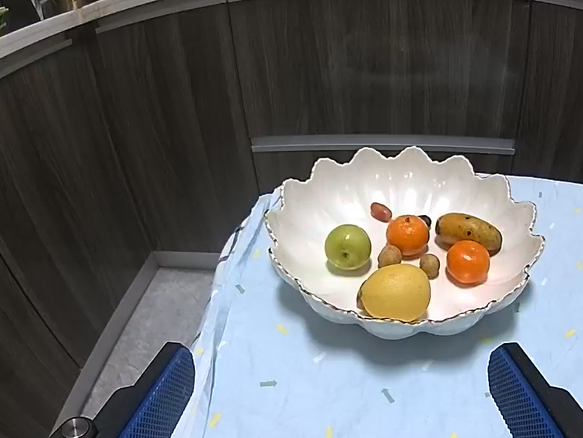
If a person described the green apple as being to the left of the spotted mango here, did they get it right?
yes
Is the strip of image to the left of the lemon narrower than the strip to its right?
no
A puck slides from the lemon horizontally toward the left border of the image. Will it go over the image's central vertical line?
yes
After turning this image 90 degrees to the right, is the spotted mango in the bottom or top half?
bottom
